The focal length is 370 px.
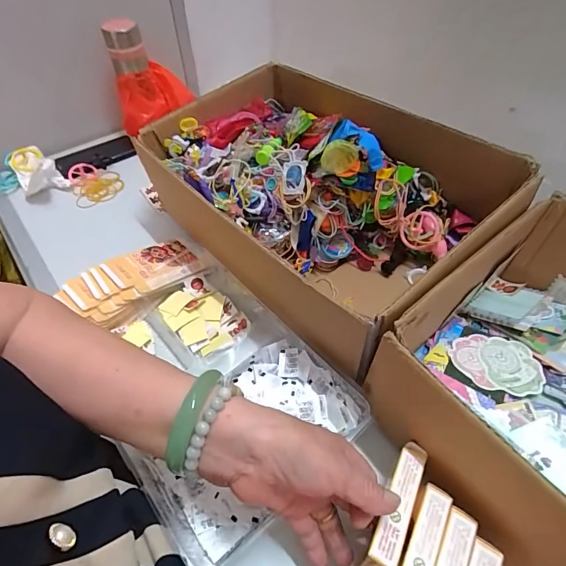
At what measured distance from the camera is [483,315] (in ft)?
1.48

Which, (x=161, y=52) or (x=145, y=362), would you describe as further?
(x=161, y=52)

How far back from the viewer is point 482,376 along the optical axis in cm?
39.9

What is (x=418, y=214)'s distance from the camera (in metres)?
0.48

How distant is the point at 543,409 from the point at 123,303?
48.9cm

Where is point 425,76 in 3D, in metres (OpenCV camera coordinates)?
(0.315, -0.458, 0.817)

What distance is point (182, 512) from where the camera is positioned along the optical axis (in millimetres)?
340

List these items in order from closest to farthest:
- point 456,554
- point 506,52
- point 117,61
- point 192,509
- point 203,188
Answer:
point 456,554
point 192,509
point 203,188
point 117,61
point 506,52

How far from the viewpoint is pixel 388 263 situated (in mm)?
509

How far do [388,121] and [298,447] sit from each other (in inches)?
17.36

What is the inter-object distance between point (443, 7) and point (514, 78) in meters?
0.27

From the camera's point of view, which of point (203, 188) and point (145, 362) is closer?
point (145, 362)

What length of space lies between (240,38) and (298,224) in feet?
1.75

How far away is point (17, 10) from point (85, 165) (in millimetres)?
333

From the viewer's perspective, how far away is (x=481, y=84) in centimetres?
82.1

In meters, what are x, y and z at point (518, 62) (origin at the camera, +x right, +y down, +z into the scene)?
(0.488, -0.457, 0.764)

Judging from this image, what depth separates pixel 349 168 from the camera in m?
0.46

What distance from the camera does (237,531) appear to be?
13.01 inches

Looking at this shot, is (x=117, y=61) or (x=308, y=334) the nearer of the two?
(x=308, y=334)

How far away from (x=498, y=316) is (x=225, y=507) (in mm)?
365

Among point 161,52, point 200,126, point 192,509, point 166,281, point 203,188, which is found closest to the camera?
point 192,509

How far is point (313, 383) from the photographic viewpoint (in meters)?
0.41

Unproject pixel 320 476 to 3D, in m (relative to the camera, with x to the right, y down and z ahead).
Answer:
(0.024, 0.124, 0.236)
